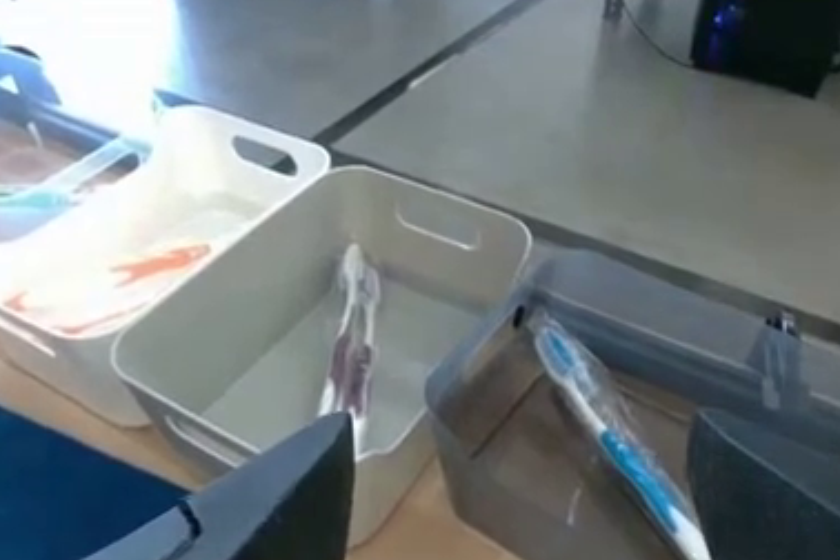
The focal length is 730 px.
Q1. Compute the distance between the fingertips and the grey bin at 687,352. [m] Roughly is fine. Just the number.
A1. 0.30

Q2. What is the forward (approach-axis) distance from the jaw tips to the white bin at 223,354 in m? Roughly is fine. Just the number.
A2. 0.27

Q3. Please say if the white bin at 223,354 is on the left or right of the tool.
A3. left

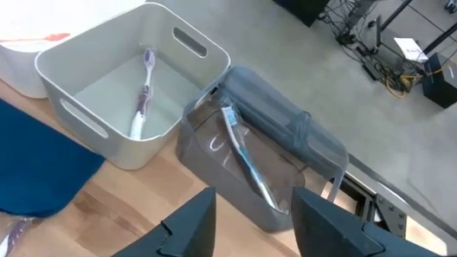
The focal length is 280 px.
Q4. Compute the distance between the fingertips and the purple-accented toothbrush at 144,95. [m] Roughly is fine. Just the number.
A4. 0.31

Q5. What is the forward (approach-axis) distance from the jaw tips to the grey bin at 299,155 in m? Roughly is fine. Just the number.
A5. 0.30

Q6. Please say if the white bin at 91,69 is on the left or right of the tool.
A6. left

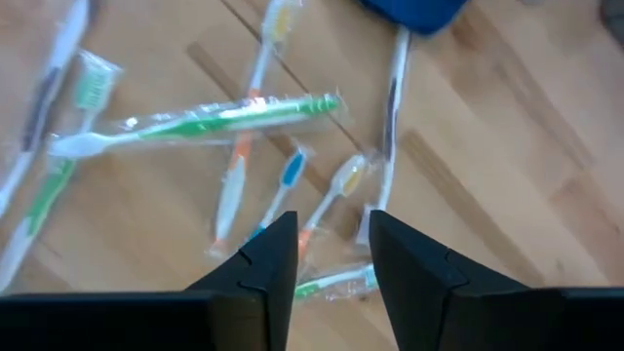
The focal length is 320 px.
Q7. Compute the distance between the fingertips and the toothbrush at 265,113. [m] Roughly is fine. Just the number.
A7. 0.13

